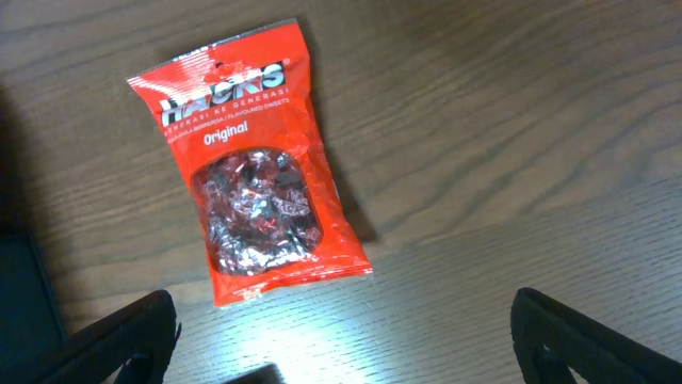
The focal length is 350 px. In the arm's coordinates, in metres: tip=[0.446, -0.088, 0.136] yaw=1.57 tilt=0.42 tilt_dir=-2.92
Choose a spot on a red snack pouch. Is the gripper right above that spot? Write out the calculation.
Red snack pouch: pixel (226, 96)
Where the gripper would land: (357, 242)
Offset right in the picture ≈ -0.084 m
Offset up in the picture ≈ 0.092 m
Picture right, in the arm's axes = (cos(yaw), sin(yaw)) = (cos(1.57), sin(1.57)) = (0.001, 1.000)
Picture up, in the arm's axes = (-sin(yaw), cos(yaw)) = (-1.000, 0.001)
Move = offset right * picture right + offset up * picture up = -0.084 * (0.001, 1.000) + 0.092 * (-1.000, 0.001) = (-0.092, -0.084) m
Goal = tip + move = (0.446, -0.088) + (-0.092, -0.084) = (0.354, -0.172) m
Length of the move = sqrt((-0.092)^2 + (-0.084)^2) = 0.125 m
Lined up (within 0.02 m)? 0.125 >= 0.02, so no
